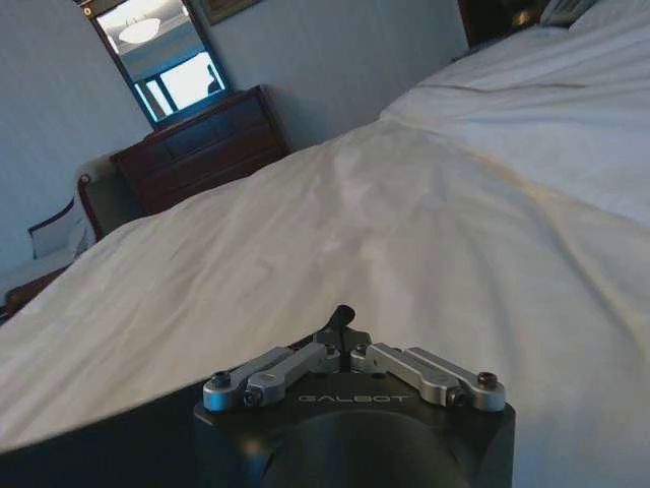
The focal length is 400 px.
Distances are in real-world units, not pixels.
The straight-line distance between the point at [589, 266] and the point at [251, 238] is 0.53 m.
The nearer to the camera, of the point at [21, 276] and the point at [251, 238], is the point at [251, 238].
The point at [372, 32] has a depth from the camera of 2.97 m.
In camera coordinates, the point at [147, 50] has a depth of 2.91 m.
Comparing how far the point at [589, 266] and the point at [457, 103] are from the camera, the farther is the point at [457, 103].
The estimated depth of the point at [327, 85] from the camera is 3.10 m.
